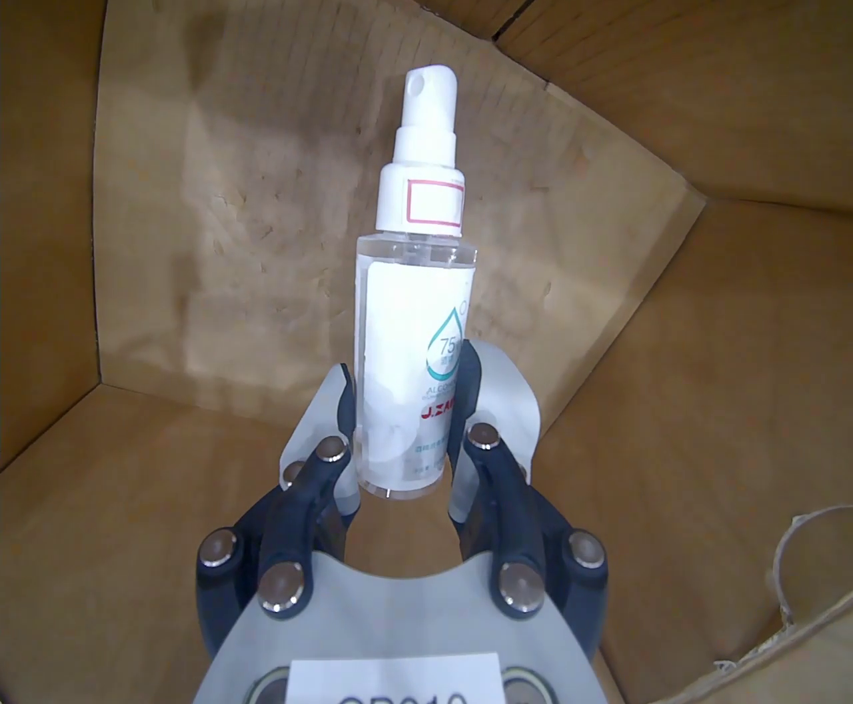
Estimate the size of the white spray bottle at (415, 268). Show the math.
Actual span: about 13.2 cm
Edges: (409, 497), (421, 68)
Apparent span = sqrt((421 - 409)^2 + (497 - 68)^2) = 429 px
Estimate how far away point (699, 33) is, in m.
0.071
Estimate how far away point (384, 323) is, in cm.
9.4
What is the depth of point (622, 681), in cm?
14.6
